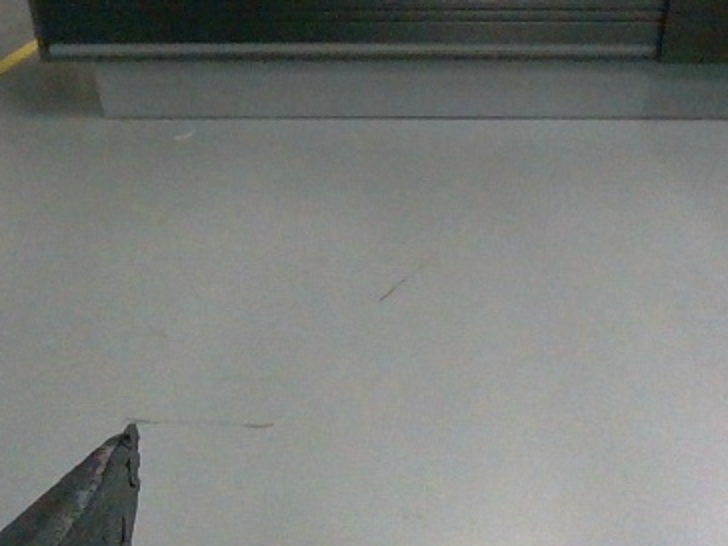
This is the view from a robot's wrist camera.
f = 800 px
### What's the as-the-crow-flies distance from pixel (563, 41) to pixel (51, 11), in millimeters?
I'd say 1049 mm.

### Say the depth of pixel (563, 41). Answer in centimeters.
161.7 cm.

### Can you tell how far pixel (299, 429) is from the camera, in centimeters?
Around 95.0 cm.

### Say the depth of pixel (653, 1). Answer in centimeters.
Estimated at 156.4 cm.

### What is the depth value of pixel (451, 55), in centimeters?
Estimated at 165.7 cm.

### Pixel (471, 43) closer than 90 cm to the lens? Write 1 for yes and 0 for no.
0

